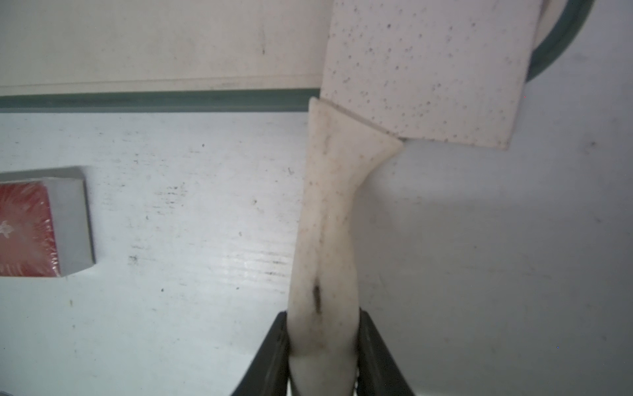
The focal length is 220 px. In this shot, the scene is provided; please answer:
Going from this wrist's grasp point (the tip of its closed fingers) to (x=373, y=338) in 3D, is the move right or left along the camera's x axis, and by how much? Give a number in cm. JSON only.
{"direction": "right", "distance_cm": 1.9}

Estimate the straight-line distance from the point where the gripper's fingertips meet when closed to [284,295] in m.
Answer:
0.02

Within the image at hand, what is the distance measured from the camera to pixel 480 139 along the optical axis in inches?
3.07

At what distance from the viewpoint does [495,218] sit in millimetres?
88

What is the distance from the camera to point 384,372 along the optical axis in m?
0.06

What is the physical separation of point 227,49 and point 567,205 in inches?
5.88

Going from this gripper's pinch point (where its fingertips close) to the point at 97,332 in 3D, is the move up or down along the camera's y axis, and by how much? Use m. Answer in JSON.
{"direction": "down", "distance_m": 0.023}

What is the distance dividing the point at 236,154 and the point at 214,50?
44 millimetres

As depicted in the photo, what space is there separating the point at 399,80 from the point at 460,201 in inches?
1.99

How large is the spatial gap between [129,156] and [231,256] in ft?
0.24

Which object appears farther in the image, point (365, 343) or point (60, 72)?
point (60, 72)

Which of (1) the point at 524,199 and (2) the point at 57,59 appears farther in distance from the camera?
(2) the point at 57,59

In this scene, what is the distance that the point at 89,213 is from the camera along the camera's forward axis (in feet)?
0.40

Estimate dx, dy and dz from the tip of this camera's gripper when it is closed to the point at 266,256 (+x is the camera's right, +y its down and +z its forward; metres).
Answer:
(-0.025, -0.024, 0.012)

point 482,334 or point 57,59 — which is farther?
point 57,59

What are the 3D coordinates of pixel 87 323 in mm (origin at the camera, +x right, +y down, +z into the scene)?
(-135, 69, 131)

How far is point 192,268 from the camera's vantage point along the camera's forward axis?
0.12 m

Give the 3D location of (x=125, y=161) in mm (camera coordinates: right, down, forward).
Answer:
(-99, -18, 116)

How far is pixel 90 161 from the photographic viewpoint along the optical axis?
0.12 meters

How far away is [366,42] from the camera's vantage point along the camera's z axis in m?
0.08

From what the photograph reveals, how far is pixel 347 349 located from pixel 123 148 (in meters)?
0.14

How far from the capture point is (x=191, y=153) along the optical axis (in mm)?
109

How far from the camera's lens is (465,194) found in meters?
0.09

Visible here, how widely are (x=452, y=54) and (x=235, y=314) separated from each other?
13.9 centimetres

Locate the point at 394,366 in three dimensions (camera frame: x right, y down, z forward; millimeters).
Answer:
(23, 47, 66)
